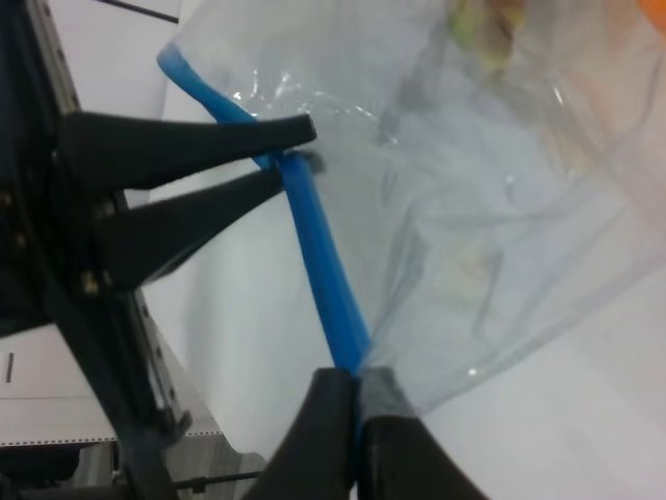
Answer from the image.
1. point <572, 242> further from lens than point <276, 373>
no
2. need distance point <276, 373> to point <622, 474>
260 mm
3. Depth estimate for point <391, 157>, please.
336 mm
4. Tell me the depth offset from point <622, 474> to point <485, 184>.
69 mm
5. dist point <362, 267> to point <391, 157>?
61 mm
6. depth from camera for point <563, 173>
245 mm
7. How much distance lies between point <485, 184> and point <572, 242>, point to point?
54 mm
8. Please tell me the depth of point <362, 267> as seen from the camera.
348 mm
